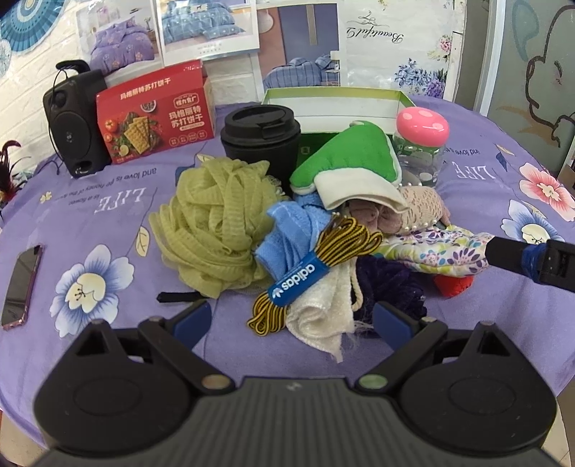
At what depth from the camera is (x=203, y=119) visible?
0.452 metres

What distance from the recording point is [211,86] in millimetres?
506

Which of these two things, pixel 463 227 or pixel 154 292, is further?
pixel 463 227

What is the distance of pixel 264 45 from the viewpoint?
460 millimetres

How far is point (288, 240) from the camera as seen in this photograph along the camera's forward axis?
187mm

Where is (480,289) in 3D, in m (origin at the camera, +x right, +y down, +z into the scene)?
(0.197, 0.053, 0.235)

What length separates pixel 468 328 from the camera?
207 mm

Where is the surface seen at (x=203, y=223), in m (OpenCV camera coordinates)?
(-0.073, -0.012, 0.201)

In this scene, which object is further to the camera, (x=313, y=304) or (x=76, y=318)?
(x=76, y=318)

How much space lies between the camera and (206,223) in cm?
20.2

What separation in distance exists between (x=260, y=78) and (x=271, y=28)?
126 mm

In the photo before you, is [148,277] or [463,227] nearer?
[148,277]

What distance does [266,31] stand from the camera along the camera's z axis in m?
0.431

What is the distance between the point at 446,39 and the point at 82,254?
874 millimetres

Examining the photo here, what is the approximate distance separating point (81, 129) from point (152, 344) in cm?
55.3

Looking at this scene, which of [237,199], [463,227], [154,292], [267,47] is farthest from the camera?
[267,47]

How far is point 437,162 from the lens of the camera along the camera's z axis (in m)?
0.284

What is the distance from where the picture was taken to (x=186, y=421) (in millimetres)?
43

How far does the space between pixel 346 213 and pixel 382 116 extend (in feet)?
1.270

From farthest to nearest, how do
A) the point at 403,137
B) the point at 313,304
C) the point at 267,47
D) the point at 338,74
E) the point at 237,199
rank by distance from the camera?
the point at 338,74 → the point at 267,47 → the point at 403,137 → the point at 237,199 → the point at 313,304

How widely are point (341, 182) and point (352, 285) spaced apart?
8.5 centimetres

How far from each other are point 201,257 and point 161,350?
0.439ft

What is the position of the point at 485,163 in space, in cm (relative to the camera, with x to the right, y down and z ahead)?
(37.4, -14.8, 41.8)
